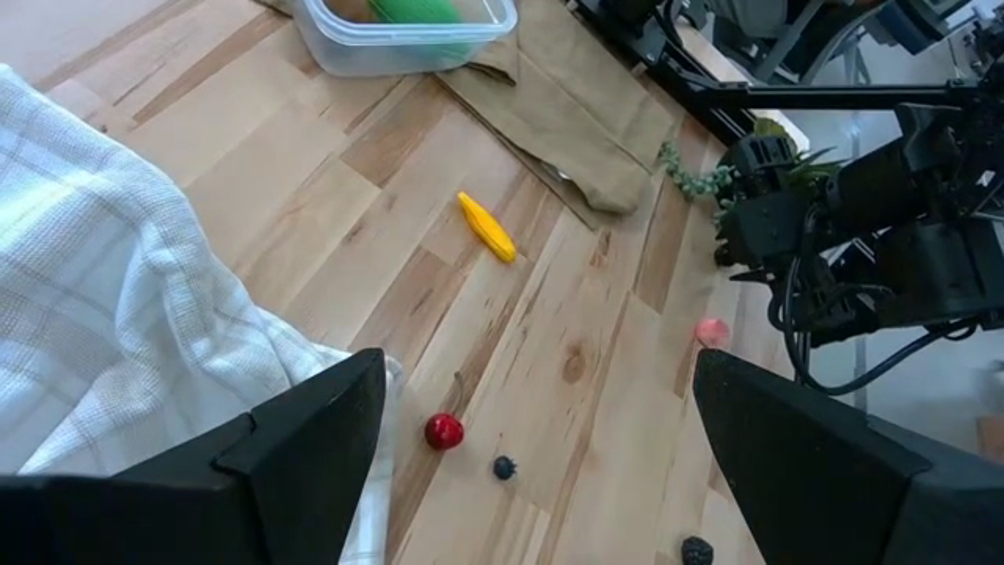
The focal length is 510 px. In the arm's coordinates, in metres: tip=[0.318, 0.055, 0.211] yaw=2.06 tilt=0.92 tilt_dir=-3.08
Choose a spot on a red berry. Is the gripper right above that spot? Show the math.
Red berry: pixel (444, 429)
Where the gripper would land: (331, 477)
Gap right in the picture ≈ 0.060 m
Gap up in the picture ≈ 0.029 m
Picture right, in the arm's axes = (cos(yaw), sin(yaw)) = (cos(2.06), sin(2.06)) = (-0.470, 0.883)
Picture up, in the arm's axes = (-sin(yaw), cos(yaw)) = (-0.883, -0.470)
Move = gap right × picture right + gap up × picture up = 0.060 × (-0.470, 0.883) + 0.029 × (-0.883, -0.470) = (-0.054, 0.039) m
New position = tip + move = (0.318, 0.055) + (-0.054, 0.039) = (0.264, 0.094) m
Length of the move = √((-0.054)² + 0.039²) = 0.067 m
Lined up (within 0.02 m)? 0.067 ≥ 0.02, so no
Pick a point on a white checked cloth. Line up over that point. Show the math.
White checked cloth: pixel (145, 352)
Where the gripper would land: (331, 477)
Gap right in the picture ≈ -0.099 m
Gap up in the picture ≈ 0.044 m
Picture right, in the arm's axes = (cos(yaw), sin(yaw)) = (cos(2.06), sin(2.06)) = (-0.470, 0.883)
Picture up, in the arm's axes = (-sin(yaw), cos(yaw)) = (-0.883, -0.470)
Move = gap right × picture right + gap up × picture up = -0.099 × (-0.470, 0.883) + 0.044 × (-0.883, -0.470) = (0.008, -0.108) m
New position = tip + move = (0.318, 0.055) + (0.008, -0.108) = (0.326, -0.053) m
Length of the move = √(0.008² + (-0.108)²) = 0.108 m
Lined up already (within 0.02 m)? 0.108 ≥ 0.02, so no
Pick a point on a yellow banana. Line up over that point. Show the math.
Yellow banana: pixel (482, 222)
Where the gripper would land: (331, 477)
Gap right in the picture ≈ 0.082 m
Gap up in the picture ≈ 0.188 m
Picture right, in the arm's axes = (cos(yaw), sin(yaw)) = (cos(2.06), sin(2.06)) = (-0.470, 0.883)
Picture up, in the arm's axes = (-sin(yaw), cos(yaw)) = (-0.883, -0.470)
Move = gap right × picture right + gap up × picture up = 0.082 × (-0.470, 0.883) + 0.188 × (-0.883, -0.470) = (-0.205, -0.016) m
New position = tip + move = (0.318, 0.055) + (-0.205, -0.016) = (0.113, 0.039) m
Length of the move = √((-0.205)² + (-0.016)²) = 0.206 m
Lined up already (within 0.02 m)? 0.206 ≥ 0.02, so no
